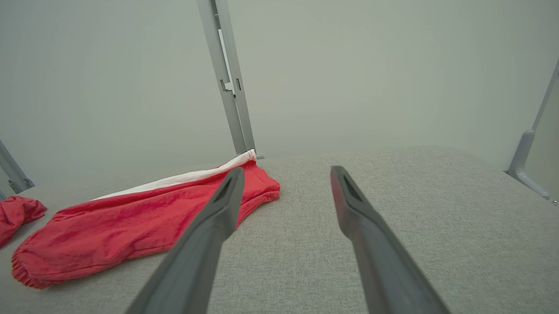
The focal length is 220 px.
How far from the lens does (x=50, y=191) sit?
47.3 cm

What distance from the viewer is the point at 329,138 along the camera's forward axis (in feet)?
2.423

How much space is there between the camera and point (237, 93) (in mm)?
690

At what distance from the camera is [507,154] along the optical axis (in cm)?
72.7

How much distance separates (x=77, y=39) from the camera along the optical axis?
2.116 ft

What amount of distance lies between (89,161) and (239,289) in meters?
0.962

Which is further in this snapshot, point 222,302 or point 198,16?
point 198,16

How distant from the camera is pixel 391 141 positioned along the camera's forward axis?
2.397 ft

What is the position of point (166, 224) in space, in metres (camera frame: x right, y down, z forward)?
(-0.138, 0.082, 0.264)

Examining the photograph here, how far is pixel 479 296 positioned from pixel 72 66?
1078 millimetres

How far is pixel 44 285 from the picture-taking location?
22.6cm

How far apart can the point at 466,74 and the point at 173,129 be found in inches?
37.42

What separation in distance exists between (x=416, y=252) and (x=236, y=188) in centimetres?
22.9

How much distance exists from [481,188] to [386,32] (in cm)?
47.9

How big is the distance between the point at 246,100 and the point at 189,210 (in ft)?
1.597

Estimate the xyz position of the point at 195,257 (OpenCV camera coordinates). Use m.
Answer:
(-0.025, 0.030, 0.065)

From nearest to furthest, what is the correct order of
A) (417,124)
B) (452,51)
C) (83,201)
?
(83,201) → (452,51) → (417,124)

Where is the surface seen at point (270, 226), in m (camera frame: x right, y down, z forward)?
(-0.012, 0.090, 0.281)

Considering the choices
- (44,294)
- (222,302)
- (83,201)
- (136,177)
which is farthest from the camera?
(136,177)

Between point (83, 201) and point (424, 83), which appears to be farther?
point (424, 83)

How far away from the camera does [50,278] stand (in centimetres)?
21.7

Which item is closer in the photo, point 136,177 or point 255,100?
point 136,177

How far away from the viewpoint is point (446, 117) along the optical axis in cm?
68.5
